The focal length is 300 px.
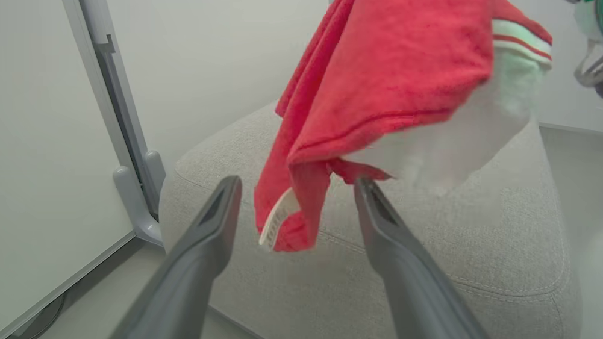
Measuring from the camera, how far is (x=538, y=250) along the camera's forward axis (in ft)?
0.906

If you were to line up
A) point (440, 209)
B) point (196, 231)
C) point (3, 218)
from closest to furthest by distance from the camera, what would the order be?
point (196, 231) → point (440, 209) → point (3, 218)

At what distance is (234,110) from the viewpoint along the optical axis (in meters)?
0.939

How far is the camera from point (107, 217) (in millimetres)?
644

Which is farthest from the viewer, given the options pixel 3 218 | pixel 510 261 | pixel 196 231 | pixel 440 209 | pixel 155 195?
pixel 155 195

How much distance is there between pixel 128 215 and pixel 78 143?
0.209 m

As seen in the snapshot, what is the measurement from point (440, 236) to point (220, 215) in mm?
268

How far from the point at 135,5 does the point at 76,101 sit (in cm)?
22.6

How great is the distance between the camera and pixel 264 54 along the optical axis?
0.994m

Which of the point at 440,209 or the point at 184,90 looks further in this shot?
the point at 184,90

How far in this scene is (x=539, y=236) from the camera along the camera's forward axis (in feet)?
0.946

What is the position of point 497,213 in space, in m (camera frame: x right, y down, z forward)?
(0.208, 0.047, 0.306)

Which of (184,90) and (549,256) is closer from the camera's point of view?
(549,256)

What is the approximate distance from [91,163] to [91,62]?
196 mm

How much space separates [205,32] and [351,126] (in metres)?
0.791

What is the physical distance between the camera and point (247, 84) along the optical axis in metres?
0.960

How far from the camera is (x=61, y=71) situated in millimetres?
502

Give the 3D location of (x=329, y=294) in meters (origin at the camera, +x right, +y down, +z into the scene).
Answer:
(0.031, 0.135, 0.320)

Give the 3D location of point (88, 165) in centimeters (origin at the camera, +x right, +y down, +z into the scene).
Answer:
(-42.3, -0.8, 58.2)

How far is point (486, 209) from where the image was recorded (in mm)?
310

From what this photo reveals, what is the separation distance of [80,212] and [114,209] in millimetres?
73

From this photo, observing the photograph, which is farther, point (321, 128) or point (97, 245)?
point (97, 245)

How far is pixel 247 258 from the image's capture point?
37.2 centimetres
